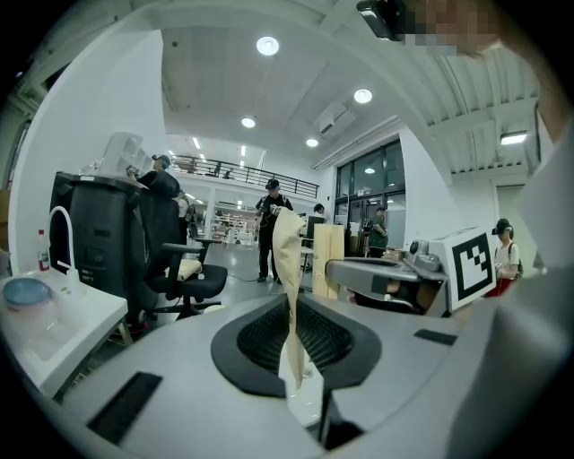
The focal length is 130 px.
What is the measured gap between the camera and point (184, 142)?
4791 mm

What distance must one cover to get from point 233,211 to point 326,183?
4654 millimetres

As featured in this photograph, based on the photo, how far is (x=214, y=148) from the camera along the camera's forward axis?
5.38 meters

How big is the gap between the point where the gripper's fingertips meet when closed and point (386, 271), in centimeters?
9.3

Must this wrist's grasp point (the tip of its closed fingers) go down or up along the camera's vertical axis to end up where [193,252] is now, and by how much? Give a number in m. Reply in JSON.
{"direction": "down", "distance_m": 0.067}

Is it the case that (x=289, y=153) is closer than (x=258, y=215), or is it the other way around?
(x=258, y=215)

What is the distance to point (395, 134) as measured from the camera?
311.6cm

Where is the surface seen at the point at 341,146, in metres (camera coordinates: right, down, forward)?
(2.323, -3.586, 5.098)

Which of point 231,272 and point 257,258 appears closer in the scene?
point 231,272

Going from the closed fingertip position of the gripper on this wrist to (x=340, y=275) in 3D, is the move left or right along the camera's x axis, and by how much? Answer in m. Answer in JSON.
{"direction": "right", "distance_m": 0.054}

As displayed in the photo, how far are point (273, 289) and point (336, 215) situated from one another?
5.04 m

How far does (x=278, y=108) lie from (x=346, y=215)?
5.12m

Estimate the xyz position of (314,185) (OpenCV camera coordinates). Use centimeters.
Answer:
(140.3, -231.5, 682.1)

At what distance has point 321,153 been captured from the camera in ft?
20.90

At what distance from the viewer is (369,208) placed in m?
4.44

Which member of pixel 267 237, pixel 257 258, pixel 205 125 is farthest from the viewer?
pixel 205 125

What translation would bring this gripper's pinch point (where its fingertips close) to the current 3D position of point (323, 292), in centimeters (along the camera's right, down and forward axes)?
(3.9, 3.1, 5.5)

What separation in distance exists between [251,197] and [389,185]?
5481mm

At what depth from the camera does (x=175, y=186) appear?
2.990ft

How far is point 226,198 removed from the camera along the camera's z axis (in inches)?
227.38

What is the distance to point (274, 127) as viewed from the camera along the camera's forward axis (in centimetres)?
515.0

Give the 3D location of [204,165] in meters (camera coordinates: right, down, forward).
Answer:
(-3.777, -2.892, 5.216)

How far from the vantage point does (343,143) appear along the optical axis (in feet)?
16.29

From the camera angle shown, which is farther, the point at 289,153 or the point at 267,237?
the point at 289,153

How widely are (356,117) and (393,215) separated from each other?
3.79m

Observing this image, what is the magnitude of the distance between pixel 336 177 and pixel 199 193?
622.3 cm

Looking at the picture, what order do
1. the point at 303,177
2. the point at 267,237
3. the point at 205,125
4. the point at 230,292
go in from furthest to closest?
the point at 303,177 > the point at 205,125 > the point at 267,237 > the point at 230,292
